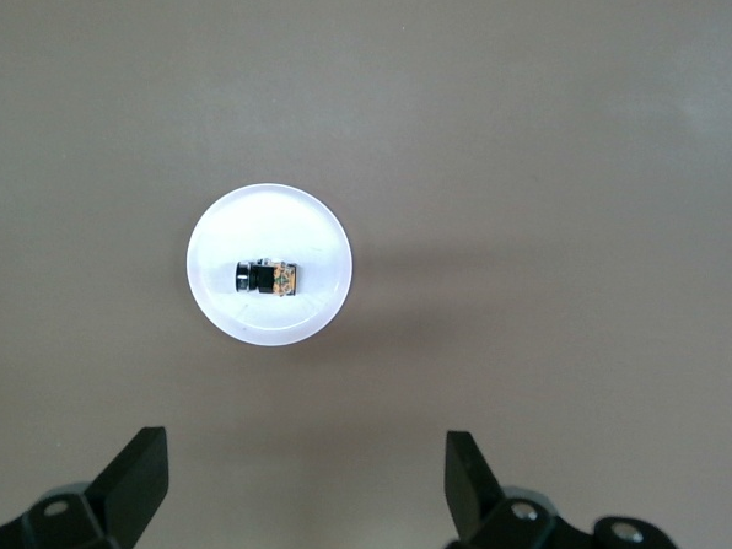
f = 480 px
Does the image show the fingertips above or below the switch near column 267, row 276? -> The fingertips appear below the switch near column 267, row 276 in the image.
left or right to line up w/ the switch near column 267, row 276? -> Left, as far as I can tell.
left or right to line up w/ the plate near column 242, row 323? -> Left, as far as I can tell.
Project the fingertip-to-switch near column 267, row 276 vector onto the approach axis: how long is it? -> Estimated 36.3 cm.
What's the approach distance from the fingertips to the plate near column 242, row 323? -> 39.2 cm or so.
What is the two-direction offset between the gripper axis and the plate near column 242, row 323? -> Move 10.2 cm left and 4.9 cm down.
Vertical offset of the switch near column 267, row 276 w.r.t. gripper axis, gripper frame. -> Go 1.0 cm up.
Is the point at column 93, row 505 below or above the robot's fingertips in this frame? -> The point at column 93, row 505 appears below the robot's fingertips in the frame.
